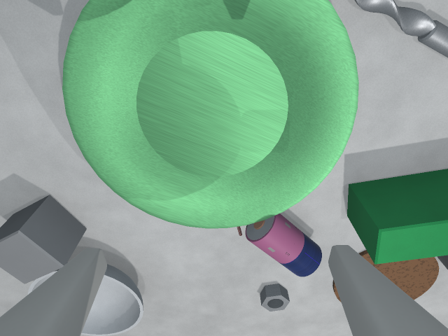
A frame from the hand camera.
Is the distance from the camera to the block near x=401, y=216 smaller than the distance from the camera to the nut near x=274, y=293?

yes

I need to know: is the battery near x=286, y=244 nearer the camera than the plate near x=210, y=103 is?

no

If I'm looking through this camera, how far away is the point at x=157, y=303, in centimeters? Leave out the unit.

31.0

